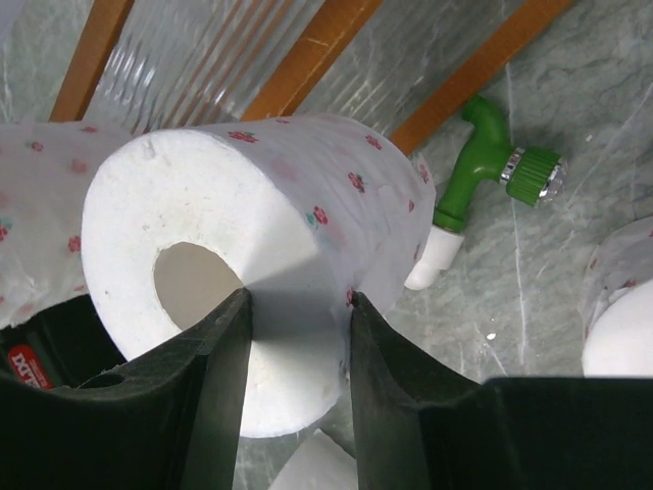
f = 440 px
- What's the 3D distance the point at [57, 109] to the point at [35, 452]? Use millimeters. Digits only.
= 344
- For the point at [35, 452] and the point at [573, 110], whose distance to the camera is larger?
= point at [573, 110]
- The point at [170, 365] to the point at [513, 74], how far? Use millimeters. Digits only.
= 318
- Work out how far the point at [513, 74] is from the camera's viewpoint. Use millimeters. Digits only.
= 314
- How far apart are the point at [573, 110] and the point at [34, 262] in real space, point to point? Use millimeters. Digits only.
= 345
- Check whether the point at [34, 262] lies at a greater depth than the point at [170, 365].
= yes
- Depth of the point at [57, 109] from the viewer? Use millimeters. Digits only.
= 315
